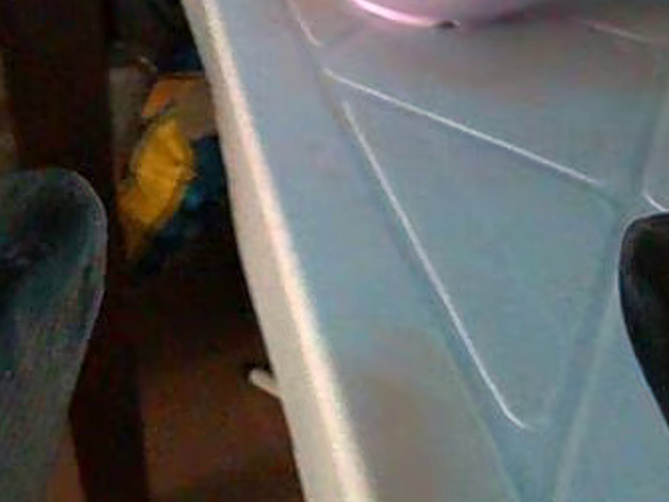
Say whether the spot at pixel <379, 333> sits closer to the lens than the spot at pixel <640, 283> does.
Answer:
No
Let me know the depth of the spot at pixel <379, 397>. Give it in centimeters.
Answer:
Approx. 15.9 cm
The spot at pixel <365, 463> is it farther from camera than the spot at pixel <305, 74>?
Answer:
No
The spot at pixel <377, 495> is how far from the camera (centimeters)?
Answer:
Approx. 14.3 cm
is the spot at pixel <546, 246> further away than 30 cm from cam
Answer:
No
